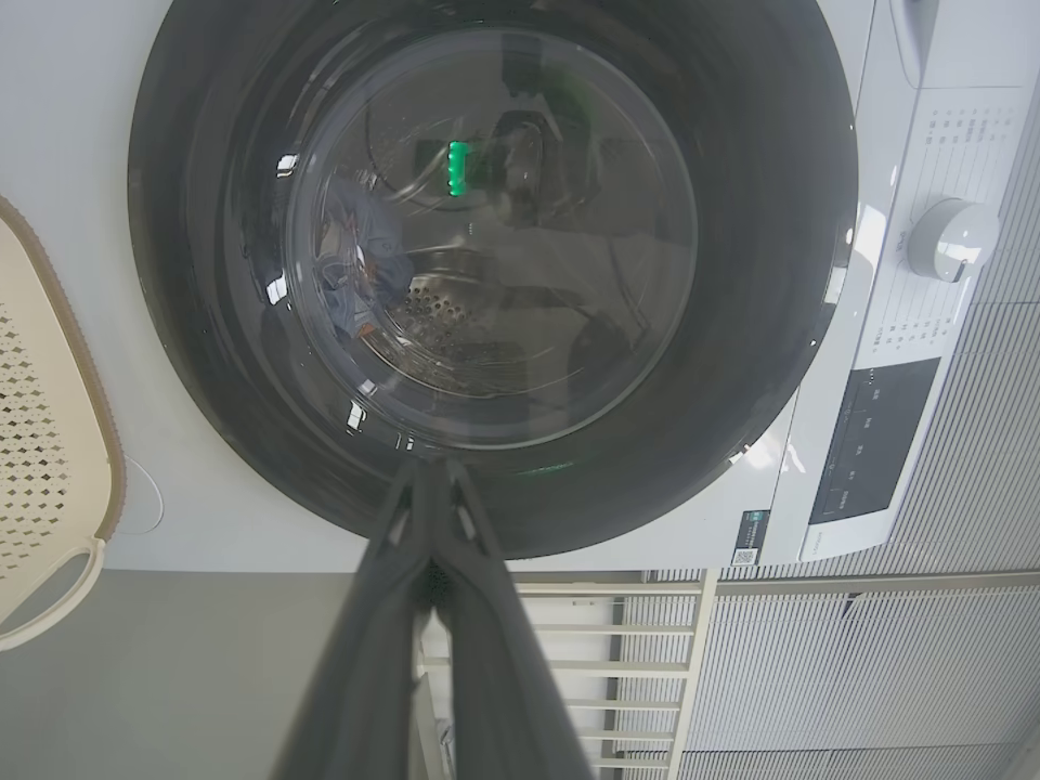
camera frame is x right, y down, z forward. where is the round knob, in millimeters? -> 352, -101, 350
